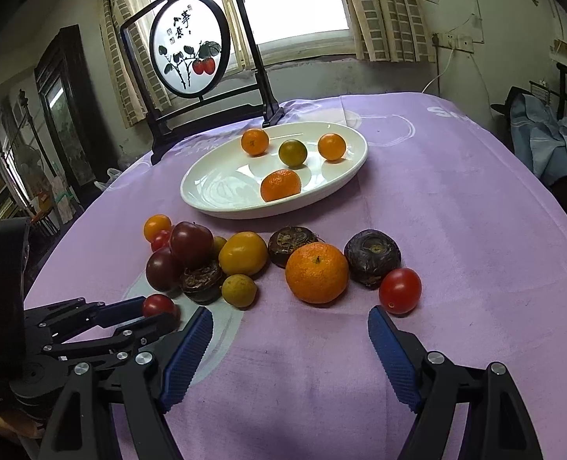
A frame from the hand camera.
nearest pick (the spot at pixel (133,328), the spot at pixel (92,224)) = spot at pixel (133,328)
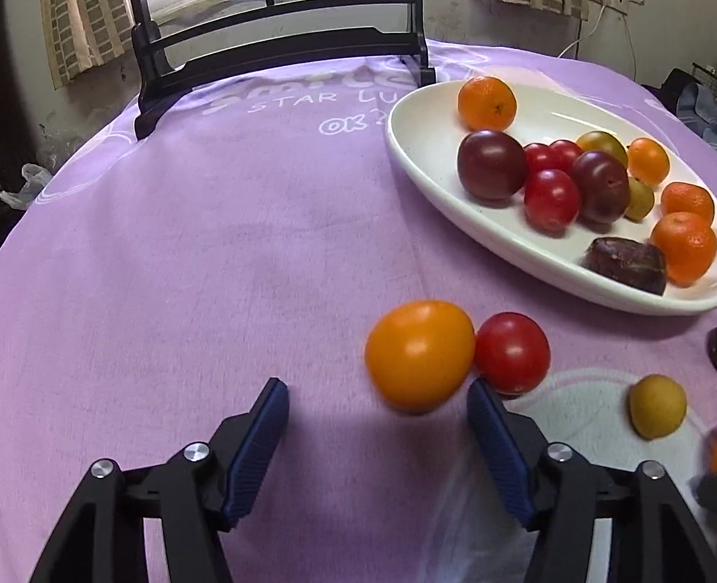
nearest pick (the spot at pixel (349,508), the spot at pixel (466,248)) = spot at pixel (349,508)
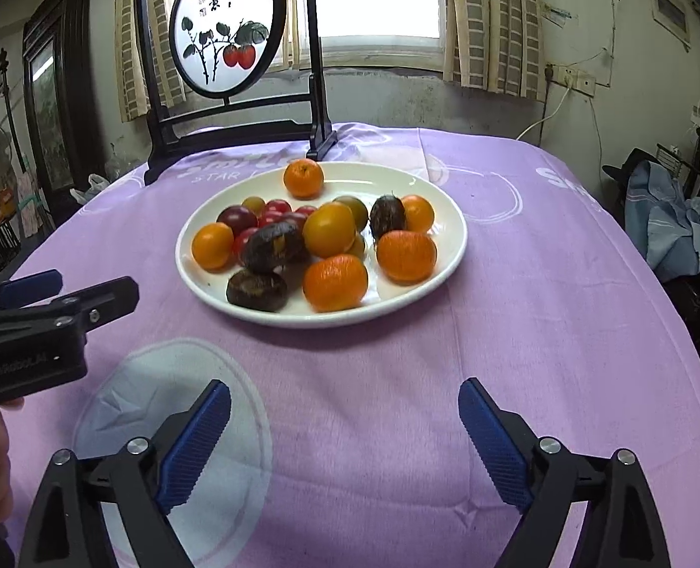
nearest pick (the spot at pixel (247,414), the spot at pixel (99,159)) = spot at pixel (247,414)
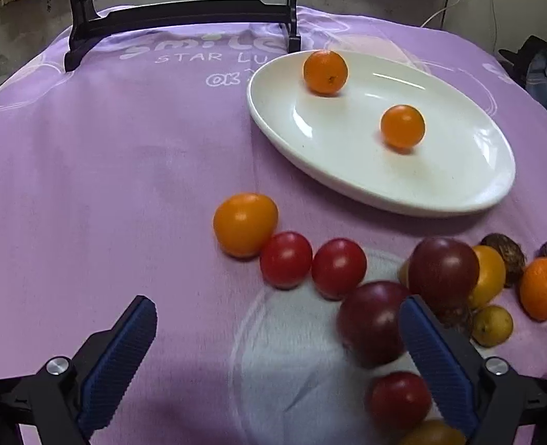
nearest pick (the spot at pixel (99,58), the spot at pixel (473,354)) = spot at pixel (473,354)
